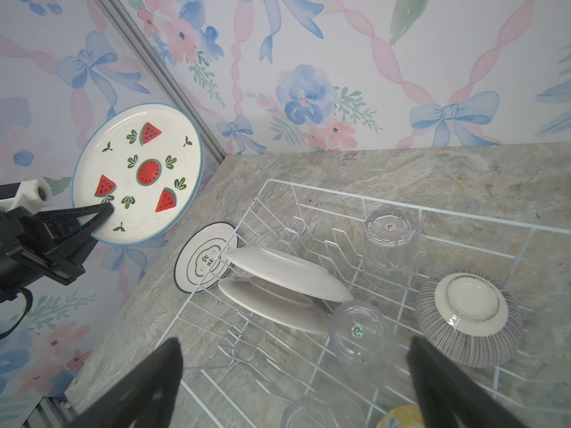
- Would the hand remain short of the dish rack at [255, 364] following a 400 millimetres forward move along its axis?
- No
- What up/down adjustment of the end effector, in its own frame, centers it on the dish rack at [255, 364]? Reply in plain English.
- It's 305 millimetres down in the gripper's frame.
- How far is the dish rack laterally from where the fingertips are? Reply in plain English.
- I'd say 63 millimetres to the left.
